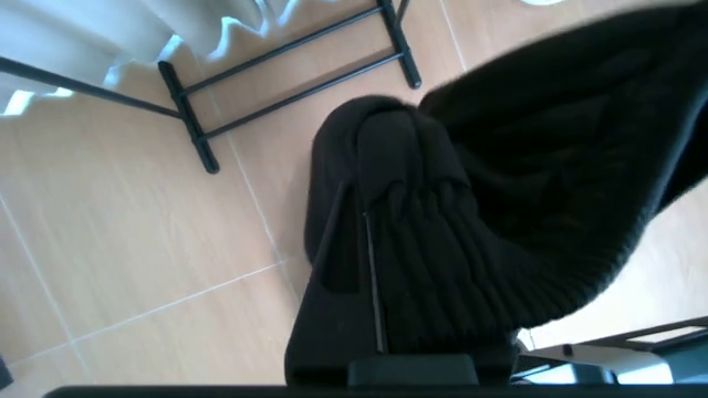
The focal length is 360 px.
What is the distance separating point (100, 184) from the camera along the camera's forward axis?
1266 mm

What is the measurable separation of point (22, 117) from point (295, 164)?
969 mm

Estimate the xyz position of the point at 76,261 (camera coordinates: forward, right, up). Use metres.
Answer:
(1.281, -0.974, -0.229)

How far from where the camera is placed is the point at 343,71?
124.1cm

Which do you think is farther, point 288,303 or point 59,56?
point 288,303

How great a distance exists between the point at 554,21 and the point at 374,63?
24.88 inches

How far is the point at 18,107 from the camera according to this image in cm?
125.2

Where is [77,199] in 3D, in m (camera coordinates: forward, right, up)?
(1.269, -0.960, -0.008)

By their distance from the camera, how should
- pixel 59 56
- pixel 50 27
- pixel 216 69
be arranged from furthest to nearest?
1. pixel 216 69
2. pixel 59 56
3. pixel 50 27

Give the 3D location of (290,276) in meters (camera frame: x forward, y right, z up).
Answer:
(1.294, -0.213, -0.283)

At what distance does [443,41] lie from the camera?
4.038 ft

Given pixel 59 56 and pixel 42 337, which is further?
pixel 42 337

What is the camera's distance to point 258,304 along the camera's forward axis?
1.296 m

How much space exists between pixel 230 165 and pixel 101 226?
1.678ft

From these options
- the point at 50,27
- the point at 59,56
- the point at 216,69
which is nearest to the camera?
the point at 50,27

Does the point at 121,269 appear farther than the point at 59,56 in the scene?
Yes

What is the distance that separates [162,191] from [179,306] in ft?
1.363

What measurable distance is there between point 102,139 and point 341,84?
2.807 feet

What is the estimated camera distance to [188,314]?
1293mm

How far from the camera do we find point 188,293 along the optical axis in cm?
128.8

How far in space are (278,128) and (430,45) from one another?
0.594 metres

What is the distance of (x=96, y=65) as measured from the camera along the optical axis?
1.149 m

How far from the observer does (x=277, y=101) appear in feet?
4.100
